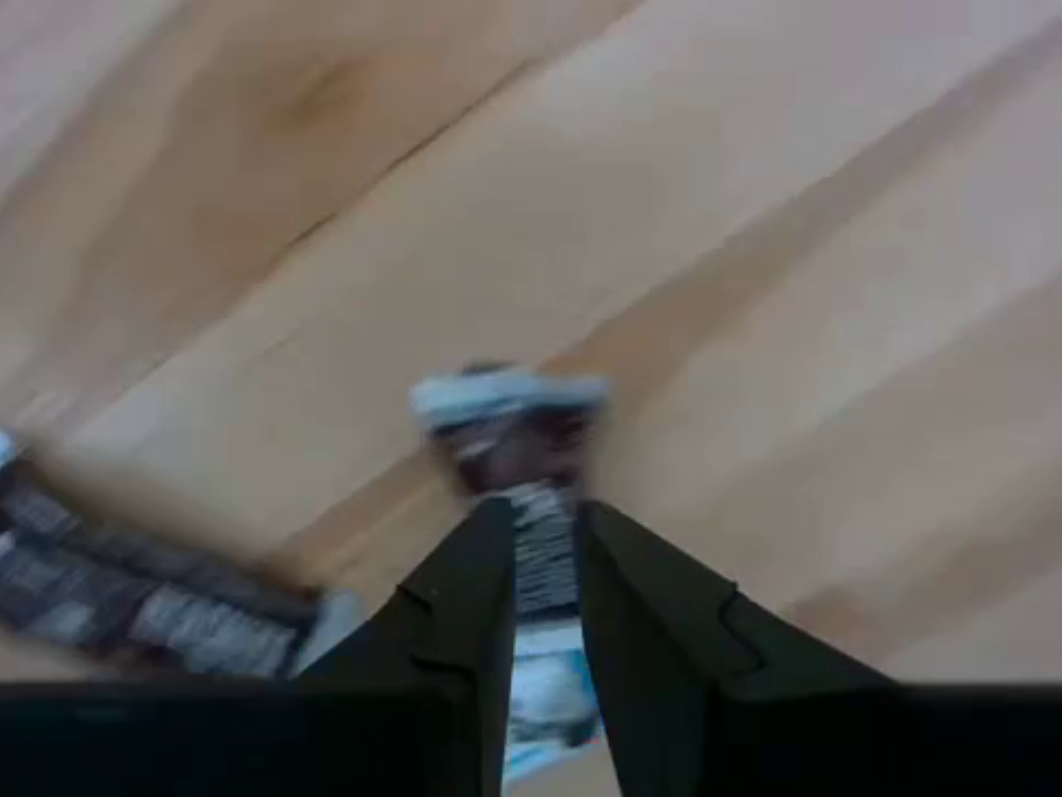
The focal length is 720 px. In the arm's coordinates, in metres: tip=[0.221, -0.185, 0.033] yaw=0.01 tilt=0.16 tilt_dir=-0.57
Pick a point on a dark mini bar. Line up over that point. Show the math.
Dark mini bar: at (512, 452)
Where the gripper would land: (518, 449)
Offset right in the picture: about -0.001 m
Offset up in the picture: about -0.001 m
Picture right, in the arm's axes = (cos(yaw), sin(yaw)) = (cos(0.01), sin(0.01)) = (1.000, 0.010)
Picture up, in the arm's axes = (-sin(yaw), cos(yaw)) = (-0.010, 1.000)
Move = offset right * picture right + offset up * picture up = -0.001 * (1.000, 0.010) + (-0.001) * (-0.010, 1.000) = (-0.001, -0.001) m
Target = tip + move = (0.221, -0.185) + (-0.001, -0.001) = (0.220, -0.186) m
Distance to move = sqrt((-0.001)^2 + (-0.001)^2) = 0.001 m
Lined up already (within 0.02 m)? 0.001 < 0.02, so yes
